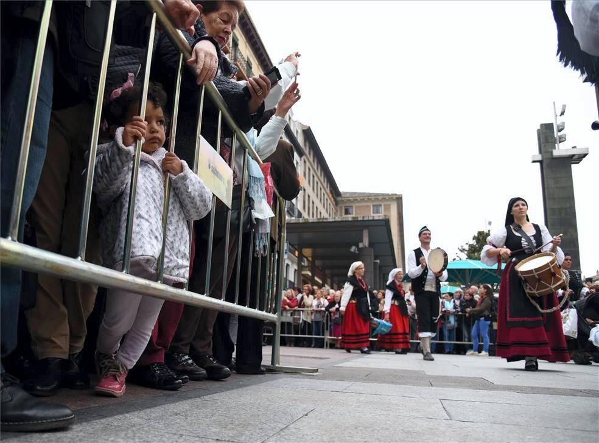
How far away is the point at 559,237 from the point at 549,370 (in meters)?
1.62

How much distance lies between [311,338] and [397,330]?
13.8 feet

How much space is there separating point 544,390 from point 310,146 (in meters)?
49.6

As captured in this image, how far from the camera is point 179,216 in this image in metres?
2.19

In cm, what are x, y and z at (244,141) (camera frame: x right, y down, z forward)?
(-32, -46, 288)

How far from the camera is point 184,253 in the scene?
7.14 ft

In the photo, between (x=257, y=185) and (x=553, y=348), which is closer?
(x=257, y=185)

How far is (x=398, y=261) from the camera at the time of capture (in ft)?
258

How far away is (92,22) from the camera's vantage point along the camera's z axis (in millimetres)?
1563

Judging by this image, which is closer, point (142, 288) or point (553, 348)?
point (142, 288)

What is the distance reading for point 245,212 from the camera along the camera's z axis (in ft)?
10.3

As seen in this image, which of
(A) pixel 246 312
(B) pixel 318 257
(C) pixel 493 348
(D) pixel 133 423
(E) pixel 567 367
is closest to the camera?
(D) pixel 133 423

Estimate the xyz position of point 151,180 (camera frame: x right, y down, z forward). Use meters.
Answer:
(-0.60, -0.17, 2.04)

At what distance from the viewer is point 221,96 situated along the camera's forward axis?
2.57 metres

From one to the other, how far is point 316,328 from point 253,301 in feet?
38.4

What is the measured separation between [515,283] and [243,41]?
97.3 feet

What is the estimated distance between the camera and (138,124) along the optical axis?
1778 millimetres

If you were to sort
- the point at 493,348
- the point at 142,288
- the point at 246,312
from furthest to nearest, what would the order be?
1. the point at 493,348
2. the point at 246,312
3. the point at 142,288

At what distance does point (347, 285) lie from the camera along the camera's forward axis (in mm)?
11281

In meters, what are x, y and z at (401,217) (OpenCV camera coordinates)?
(14.84, -0.58, 73.25)

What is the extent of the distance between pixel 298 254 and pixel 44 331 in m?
26.4

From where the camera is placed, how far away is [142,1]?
6.11ft

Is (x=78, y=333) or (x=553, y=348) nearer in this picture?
(x=78, y=333)
